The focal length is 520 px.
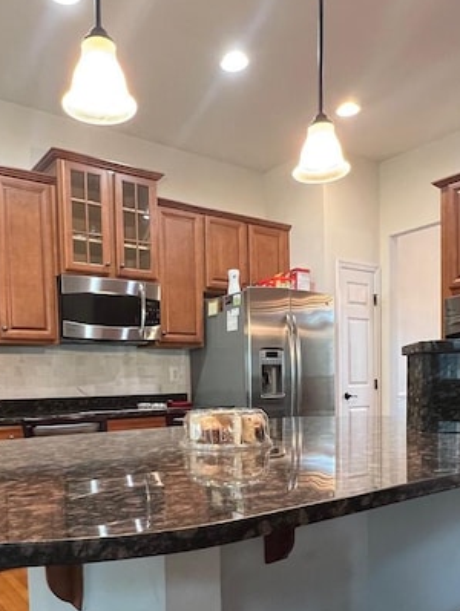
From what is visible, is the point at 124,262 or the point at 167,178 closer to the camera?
the point at 124,262

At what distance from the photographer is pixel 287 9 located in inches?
127

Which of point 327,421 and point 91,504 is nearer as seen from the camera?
point 91,504

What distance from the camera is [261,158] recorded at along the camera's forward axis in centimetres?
513

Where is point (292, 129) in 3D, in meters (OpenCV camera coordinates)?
(0.47, -1.33, 4.61)

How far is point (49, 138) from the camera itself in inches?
160

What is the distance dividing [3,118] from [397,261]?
3505mm

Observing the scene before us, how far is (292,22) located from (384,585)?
2.99 meters

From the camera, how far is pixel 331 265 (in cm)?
482

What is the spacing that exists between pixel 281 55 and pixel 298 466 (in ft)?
10.7

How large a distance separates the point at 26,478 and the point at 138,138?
13.5 feet

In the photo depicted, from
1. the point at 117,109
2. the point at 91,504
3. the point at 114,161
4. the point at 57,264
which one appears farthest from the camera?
the point at 114,161

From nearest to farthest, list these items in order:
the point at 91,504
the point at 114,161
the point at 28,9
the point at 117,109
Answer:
1. the point at 91,504
2. the point at 117,109
3. the point at 28,9
4. the point at 114,161

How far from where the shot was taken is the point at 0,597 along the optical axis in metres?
2.34

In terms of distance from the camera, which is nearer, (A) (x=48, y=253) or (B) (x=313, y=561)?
(B) (x=313, y=561)

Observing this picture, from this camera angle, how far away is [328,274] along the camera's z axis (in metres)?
4.80

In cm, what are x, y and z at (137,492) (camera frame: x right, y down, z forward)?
(-13, 27, 69)

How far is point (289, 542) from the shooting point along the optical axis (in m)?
0.94

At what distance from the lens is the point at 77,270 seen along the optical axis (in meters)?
3.66

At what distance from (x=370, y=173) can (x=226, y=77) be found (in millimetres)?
1983

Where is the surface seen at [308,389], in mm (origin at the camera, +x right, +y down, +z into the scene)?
(626, 714, 4214)

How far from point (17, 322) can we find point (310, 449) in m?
2.74

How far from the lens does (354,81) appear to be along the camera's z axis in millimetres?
3951
